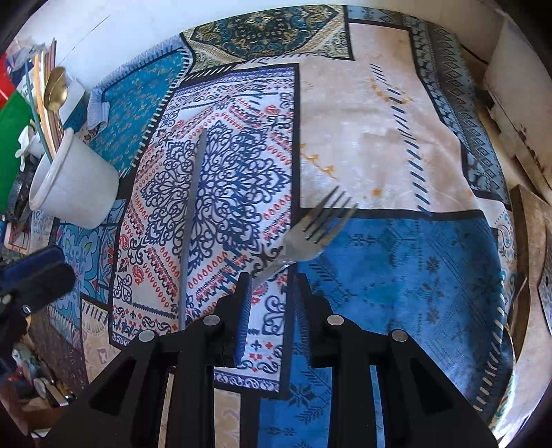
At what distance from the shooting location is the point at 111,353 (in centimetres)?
14.2

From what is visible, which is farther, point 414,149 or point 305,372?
point 414,149

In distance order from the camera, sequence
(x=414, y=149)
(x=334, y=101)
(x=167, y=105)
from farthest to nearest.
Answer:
(x=167, y=105), (x=334, y=101), (x=414, y=149)

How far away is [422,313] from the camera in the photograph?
0.113 metres

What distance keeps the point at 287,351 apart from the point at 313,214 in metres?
0.097

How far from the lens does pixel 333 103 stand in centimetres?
17.5

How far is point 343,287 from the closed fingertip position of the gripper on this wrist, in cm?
4.8

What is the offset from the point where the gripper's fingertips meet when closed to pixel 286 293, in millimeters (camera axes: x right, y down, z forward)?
(10, 7, 7)

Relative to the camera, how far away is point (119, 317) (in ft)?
0.499

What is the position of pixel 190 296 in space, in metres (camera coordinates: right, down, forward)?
(-0.060, 0.052, 0.147)

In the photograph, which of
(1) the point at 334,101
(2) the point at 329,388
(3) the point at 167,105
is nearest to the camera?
(2) the point at 329,388

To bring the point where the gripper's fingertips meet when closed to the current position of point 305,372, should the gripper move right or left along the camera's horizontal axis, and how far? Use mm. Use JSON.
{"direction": "right", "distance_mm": 23}

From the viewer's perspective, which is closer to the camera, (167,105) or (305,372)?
(305,372)

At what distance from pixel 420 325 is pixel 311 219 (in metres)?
0.114

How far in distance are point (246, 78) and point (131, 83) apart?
276 mm

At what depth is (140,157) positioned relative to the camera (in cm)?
20.3

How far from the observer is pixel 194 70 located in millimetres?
245

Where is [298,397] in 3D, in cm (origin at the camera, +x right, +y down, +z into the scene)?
(2.0, 11.8, 11.3)

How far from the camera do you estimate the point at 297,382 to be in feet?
0.382

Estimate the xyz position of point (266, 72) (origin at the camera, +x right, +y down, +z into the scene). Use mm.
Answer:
(-4, -189, 209)

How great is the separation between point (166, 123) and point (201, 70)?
11.5 centimetres

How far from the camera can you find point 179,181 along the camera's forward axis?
18.0 centimetres

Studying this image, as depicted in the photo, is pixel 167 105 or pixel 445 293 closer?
pixel 445 293

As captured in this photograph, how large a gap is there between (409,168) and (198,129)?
202mm

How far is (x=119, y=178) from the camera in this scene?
202 millimetres

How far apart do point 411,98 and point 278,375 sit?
293 mm

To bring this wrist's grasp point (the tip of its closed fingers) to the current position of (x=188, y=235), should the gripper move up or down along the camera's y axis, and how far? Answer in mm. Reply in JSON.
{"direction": "up", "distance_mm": 30}
